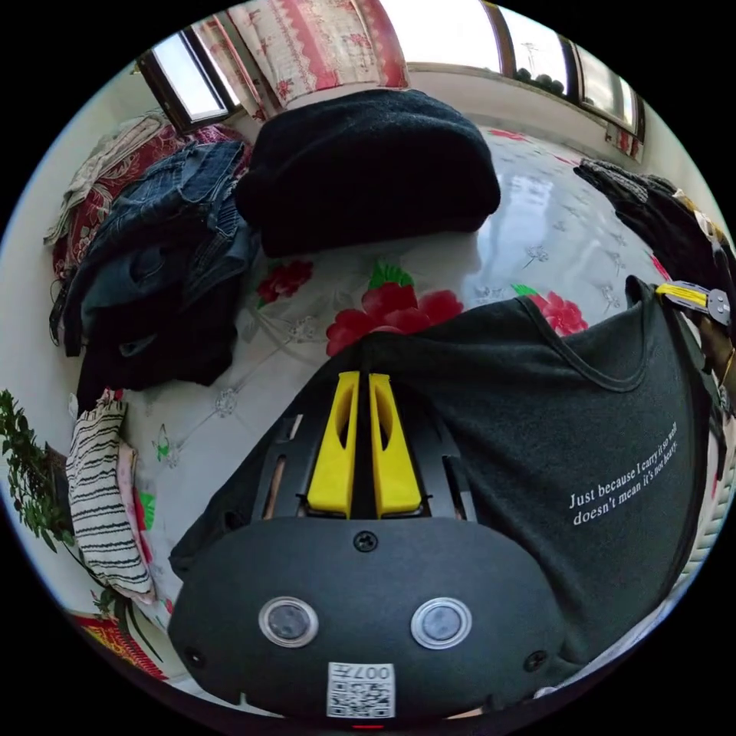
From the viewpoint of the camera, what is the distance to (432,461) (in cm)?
7.3

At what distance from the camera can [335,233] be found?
22.7cm

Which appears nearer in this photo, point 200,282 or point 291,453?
point 291,453

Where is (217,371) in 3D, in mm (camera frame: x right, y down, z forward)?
(-179, -3, 214)

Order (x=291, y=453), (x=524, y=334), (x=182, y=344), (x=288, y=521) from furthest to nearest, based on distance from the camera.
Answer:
(x=182, y=344) > (x=524, y=334) > (x=291, y=453) > (x=288, y=521)

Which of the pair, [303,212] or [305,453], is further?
[303,212]

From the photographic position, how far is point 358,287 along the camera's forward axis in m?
0.222

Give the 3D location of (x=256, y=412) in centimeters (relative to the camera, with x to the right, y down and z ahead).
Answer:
(-11.1, 3.7, 19.1)

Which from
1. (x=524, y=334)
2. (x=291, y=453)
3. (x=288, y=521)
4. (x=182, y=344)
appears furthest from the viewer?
(x=182, y=344)

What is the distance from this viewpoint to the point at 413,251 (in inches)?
8.97

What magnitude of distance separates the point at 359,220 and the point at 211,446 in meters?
0.296

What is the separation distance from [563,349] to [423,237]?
20.3cm

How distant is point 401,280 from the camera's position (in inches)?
8.43

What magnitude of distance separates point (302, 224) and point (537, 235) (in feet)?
1.032

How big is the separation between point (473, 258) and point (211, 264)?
12.64 inches

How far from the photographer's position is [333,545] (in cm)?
4.4

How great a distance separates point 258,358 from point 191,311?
0.124m

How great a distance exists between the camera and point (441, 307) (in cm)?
19.4

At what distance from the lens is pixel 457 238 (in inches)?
8.87

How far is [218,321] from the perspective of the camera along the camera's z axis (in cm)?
21.4

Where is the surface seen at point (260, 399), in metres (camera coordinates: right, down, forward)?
(-0.108, 0.026, 0.195)

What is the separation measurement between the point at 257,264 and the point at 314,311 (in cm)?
16.7

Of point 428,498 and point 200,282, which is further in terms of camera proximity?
point 200,282
